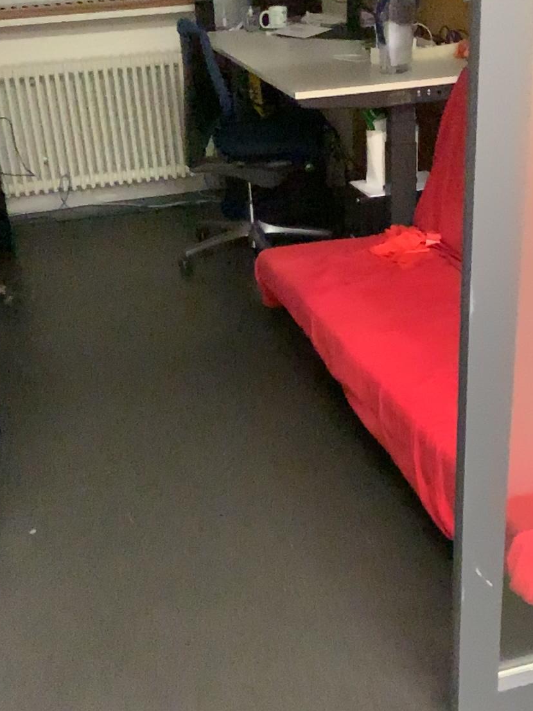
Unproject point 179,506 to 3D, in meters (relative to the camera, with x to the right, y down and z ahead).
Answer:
(-0.23, 0.40, 2.67)

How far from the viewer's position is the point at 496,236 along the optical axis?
55.9 inches

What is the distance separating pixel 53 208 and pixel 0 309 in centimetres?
109

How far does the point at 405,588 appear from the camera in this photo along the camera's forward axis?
2296 millimetres

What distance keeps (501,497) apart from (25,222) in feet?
12.4

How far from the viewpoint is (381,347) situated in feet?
8.48

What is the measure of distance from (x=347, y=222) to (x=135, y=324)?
88cm

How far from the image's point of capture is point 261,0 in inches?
194

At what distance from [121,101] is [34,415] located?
2.35 metres

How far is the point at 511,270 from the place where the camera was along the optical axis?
145 centimetres

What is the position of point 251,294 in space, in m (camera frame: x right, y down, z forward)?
(-0.06, -0.23, 3.92)

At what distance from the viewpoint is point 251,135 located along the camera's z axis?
14.5 feet

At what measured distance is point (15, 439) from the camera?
122 inches

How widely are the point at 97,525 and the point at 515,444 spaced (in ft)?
4.29

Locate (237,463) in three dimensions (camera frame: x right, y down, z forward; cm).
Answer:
(-8, 30, 286)

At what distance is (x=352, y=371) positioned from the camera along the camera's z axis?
8.39ft

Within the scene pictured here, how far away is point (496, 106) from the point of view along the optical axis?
1.36m
